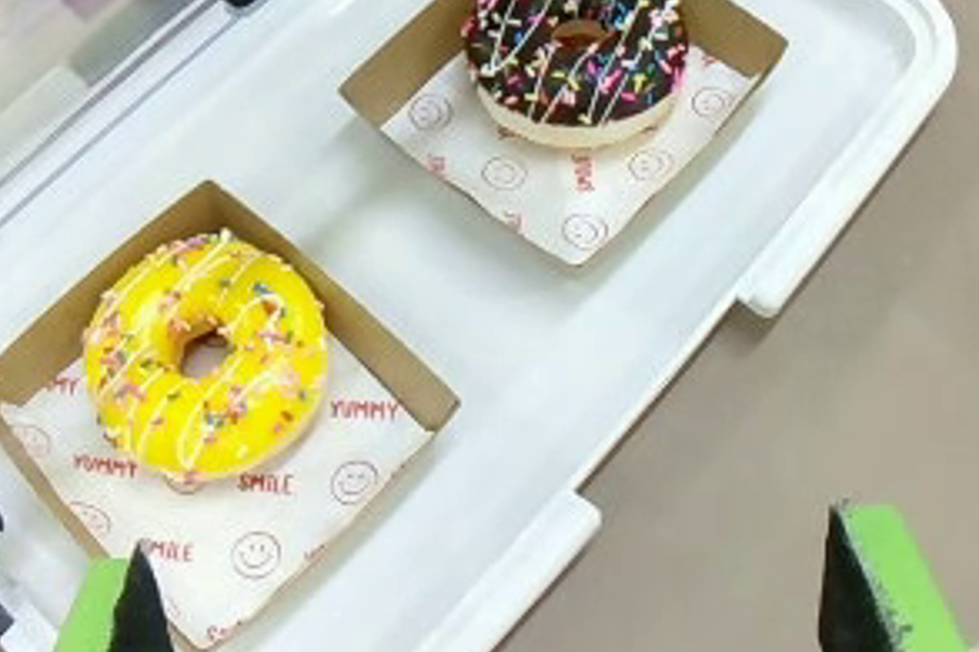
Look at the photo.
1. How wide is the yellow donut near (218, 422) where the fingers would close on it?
For the yellow donut near (218, 422), the width is 9.2 cm.
